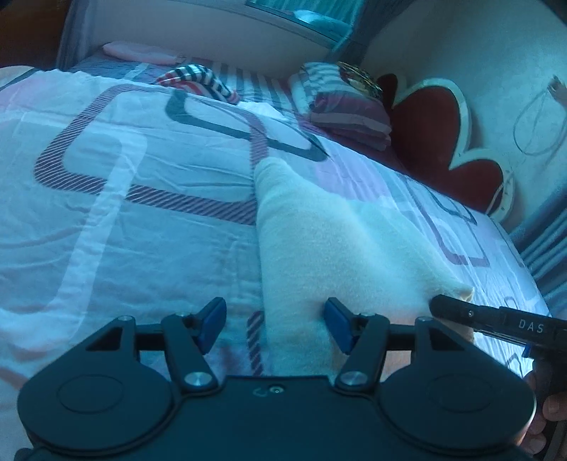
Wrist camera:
Query: Compute the depth of the red headboard in camera coordinates. Tell me briefly. Not visible? Then just say null.
Result: The distance between the lens and the red headboard is 1.199 m.
Query: If I'm looking through this camera, how far away is the cream garment at (319,241)? Tell me briefly. Not visible? Then just say null.
Result: Along the camera's viewing axis, the cream garment at (319,241) is 0.182 m out.
